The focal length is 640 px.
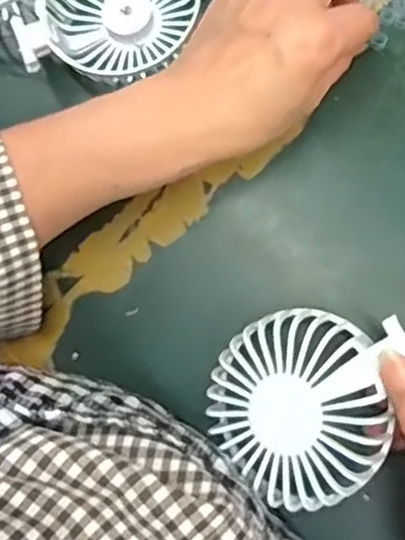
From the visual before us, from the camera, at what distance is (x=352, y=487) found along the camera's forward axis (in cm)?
30.0

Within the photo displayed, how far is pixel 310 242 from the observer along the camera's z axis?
0.348 metres

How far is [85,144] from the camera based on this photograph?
12.01 inches

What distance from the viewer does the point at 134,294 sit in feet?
1.187

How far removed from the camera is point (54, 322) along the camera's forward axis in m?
0.365

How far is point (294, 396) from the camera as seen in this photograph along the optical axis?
0.297m

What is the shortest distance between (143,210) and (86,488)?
172 mm

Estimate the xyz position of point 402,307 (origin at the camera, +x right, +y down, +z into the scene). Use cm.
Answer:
(10.6, 2.0, 33.8)

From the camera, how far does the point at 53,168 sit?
30.4cm

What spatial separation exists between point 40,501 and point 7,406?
33 mm

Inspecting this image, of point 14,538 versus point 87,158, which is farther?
point 87,158

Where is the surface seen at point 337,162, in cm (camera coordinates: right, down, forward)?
(7.5, -6.0, 34.6)

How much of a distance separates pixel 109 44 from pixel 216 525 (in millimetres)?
270

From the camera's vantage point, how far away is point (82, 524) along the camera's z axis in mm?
231

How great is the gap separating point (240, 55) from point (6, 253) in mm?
138

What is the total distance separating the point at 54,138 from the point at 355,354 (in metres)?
0.172

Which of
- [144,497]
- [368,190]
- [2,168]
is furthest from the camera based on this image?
[368,190]

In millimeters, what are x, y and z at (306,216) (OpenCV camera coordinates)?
(57, -30, 349)

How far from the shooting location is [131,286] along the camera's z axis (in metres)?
0.362

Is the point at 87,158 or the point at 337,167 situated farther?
the point at 337,167

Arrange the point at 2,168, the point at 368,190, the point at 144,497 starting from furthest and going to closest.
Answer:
the point at 368,190 → the point at 2,168 → the point at 144,497

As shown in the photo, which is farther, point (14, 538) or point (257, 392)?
point (257, 392)

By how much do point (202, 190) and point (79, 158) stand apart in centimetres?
7.9
